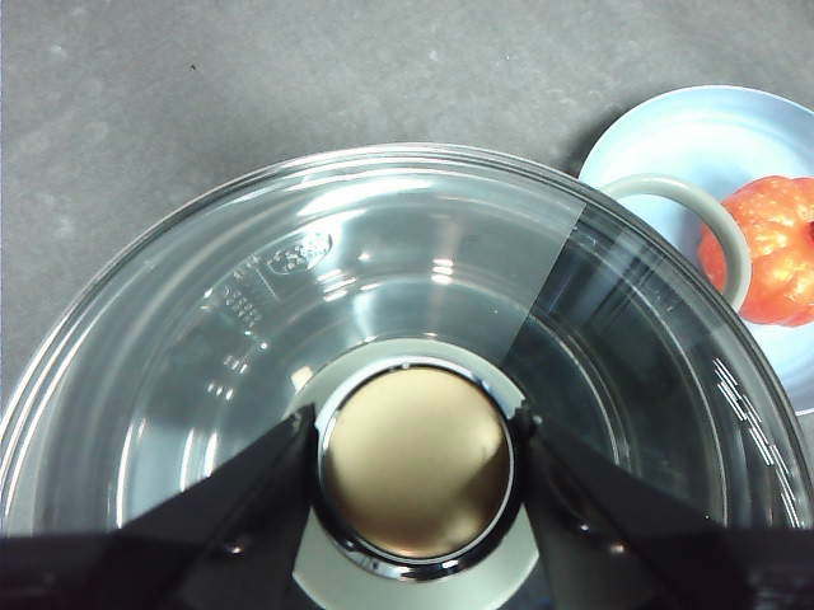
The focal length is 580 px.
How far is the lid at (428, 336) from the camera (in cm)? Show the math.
True span ≈ 20.6 cm
Endpoints: (46, 340), (745, 333)
Apparent span = √((745 − 46)² + (340 − 333)²) = 699 px
Depth = focal length × true span ÷ apparent span = 580 × 20.6 ÷ 699 = 17.1 cm
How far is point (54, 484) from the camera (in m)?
0.16
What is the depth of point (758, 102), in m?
0.37
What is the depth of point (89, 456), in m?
0.17
